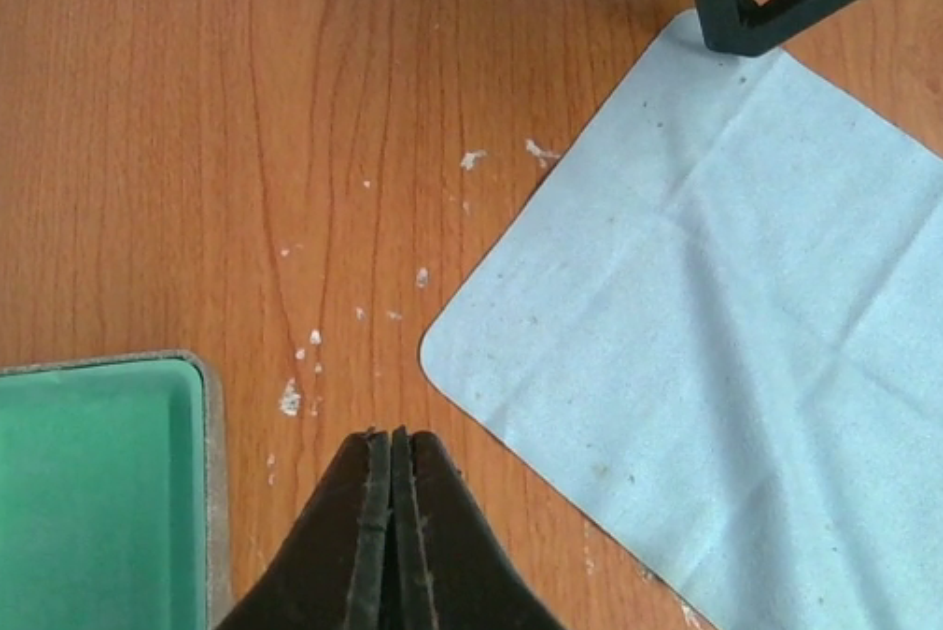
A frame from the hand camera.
[request] Please check if the fingers are aligned to the light-blue square cloth near (719, 329) within 3.7 centimeters.
[reply] No
[request] How far should I advance the hand so its fingertips are level with the light-blue square cloth near (719, 329)? In cm, please.
[reply] Approximately 8.3 centimeters.
